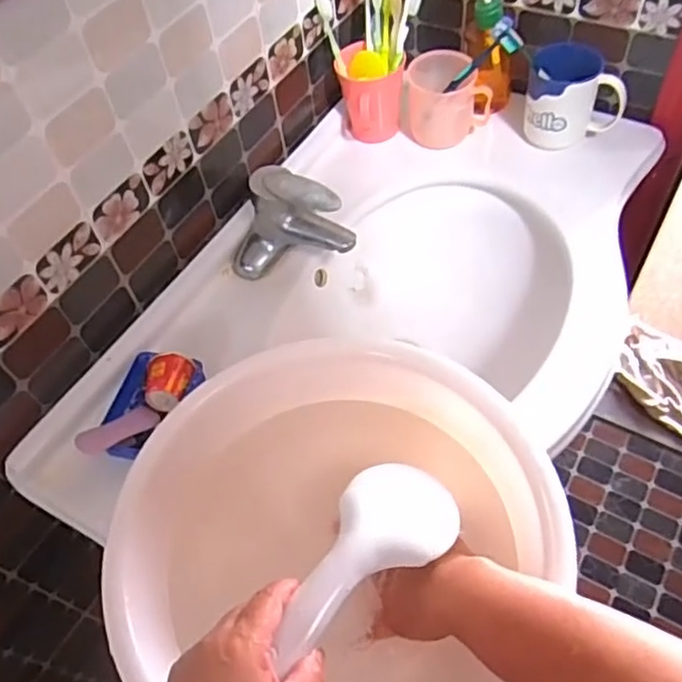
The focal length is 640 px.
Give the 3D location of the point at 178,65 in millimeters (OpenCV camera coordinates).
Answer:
(-163, -277, 642)

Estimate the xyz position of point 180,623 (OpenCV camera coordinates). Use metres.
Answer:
(-0.129, 0.226, 0.512)

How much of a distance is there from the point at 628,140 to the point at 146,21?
59.9 centimetres

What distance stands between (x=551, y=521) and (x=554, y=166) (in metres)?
0.527

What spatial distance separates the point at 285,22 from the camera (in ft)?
2.494

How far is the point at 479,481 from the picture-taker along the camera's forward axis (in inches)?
22.41

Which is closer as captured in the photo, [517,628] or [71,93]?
[517,628]

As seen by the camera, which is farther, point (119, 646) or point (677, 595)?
point (677, 595)

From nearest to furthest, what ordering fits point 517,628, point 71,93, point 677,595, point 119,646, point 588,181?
point 517,628 < point 119,646 < point 71,93 < point 588,181 < point 677,595

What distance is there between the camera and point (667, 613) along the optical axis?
1197mm

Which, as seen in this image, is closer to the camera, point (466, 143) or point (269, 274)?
point (269, 274)

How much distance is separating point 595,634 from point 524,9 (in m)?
0.779

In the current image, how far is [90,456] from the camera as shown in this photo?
0.632 meters

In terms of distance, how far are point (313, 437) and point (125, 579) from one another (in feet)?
0.643

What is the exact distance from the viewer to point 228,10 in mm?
671

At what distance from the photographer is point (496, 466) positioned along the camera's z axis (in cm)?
52.1

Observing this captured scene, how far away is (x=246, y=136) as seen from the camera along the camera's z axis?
788mm

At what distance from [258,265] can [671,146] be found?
0.582 metres

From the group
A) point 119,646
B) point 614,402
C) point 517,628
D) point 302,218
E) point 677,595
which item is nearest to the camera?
point 517,628

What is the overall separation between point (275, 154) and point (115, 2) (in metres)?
0.325

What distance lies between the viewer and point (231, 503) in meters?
0.554

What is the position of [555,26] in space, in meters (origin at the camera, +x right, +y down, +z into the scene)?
(0.279, -0.410, 0.834)

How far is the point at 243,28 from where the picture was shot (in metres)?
0.704
